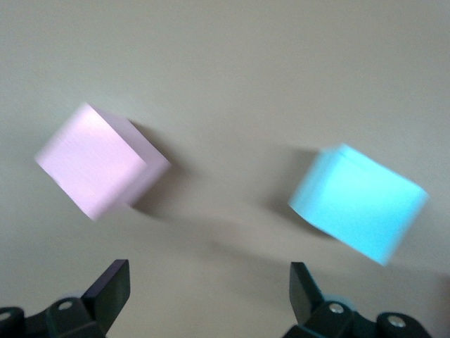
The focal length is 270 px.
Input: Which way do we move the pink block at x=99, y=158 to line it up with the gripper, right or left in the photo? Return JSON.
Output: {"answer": "right"}
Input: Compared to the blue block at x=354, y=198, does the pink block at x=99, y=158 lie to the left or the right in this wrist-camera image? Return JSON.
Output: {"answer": "left"}
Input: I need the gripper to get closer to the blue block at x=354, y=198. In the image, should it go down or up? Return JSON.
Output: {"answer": "up"}
